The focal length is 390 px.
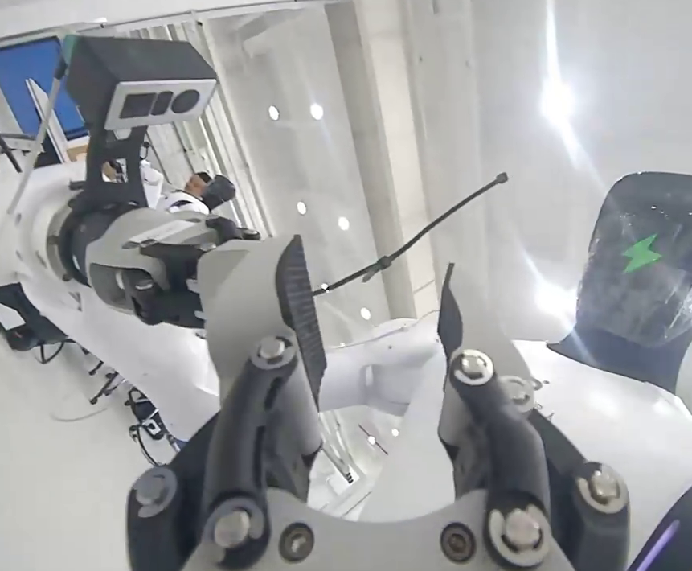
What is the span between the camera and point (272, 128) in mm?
5970

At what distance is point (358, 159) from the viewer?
4.982 m

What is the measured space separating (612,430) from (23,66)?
5.531 meters

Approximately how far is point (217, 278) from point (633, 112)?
364.4cm

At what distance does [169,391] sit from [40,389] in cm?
269.6

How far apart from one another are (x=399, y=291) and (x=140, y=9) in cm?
427.8

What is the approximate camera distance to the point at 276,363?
84 mm

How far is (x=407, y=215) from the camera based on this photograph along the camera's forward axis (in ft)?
15.746

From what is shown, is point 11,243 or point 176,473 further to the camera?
point 11,243

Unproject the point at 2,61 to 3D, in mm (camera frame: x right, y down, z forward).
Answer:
(-3454, -2228, 3788)

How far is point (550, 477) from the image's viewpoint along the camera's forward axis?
7.2 centimetres

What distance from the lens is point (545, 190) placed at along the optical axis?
3.632 m

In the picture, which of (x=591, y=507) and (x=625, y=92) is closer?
(x=591, y=507)

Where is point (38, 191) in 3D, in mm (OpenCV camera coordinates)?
(-196, -59, 250)

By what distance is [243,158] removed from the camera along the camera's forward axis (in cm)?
618.2

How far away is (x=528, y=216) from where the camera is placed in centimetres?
390.0

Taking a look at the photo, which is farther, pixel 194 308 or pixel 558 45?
pixel 558 45
